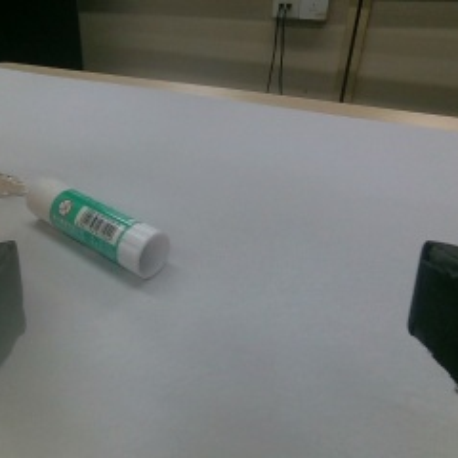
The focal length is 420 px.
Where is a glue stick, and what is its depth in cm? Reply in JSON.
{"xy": [124, 239], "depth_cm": 20.4}
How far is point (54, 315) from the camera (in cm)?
19.5
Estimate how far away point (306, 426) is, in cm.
14.7
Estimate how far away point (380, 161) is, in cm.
31.1
